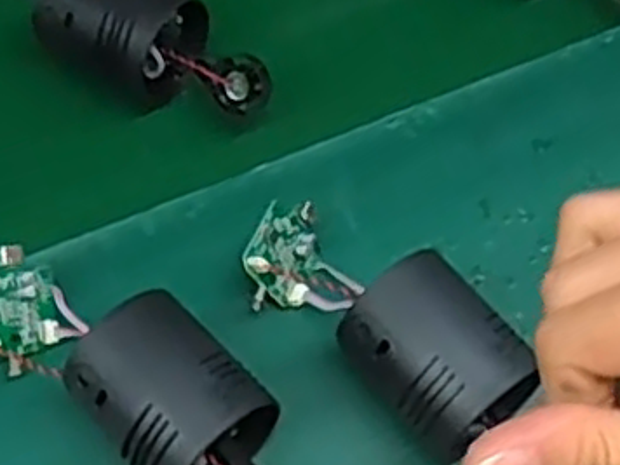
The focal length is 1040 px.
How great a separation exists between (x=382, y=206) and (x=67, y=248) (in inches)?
5.72

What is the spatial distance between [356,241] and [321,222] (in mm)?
19

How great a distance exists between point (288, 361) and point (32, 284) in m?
0.113

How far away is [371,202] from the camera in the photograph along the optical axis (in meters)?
0.488

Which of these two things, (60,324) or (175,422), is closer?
(175,422)

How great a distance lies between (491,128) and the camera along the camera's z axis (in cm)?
50.6

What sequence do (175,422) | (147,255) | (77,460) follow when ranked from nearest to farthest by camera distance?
(175,422) < (77,460) < (147,255)

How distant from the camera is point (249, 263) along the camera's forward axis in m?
0.436

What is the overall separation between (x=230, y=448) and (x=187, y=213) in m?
0.131

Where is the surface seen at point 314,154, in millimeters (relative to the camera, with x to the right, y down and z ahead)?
(2, -37, 495)

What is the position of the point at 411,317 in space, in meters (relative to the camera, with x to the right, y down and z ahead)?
(0.039, 0.033, 0.401)

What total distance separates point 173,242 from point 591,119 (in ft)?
0.701

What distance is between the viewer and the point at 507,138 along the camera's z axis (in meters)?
0.502

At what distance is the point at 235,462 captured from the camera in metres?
0.390

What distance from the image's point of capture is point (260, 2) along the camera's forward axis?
1.075 m

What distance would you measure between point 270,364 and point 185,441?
0.249ft

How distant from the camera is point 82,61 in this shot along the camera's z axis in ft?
1.684

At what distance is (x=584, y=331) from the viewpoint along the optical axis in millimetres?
213

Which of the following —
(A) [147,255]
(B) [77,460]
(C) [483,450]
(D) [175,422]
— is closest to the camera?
(C) [483,450]

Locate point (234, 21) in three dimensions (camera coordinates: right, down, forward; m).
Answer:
(-0.078, -0.218, 1.080)

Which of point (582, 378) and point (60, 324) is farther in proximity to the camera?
point (60, 324)

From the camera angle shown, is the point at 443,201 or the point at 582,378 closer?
the point at 582,378

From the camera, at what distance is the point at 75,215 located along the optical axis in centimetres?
77.2
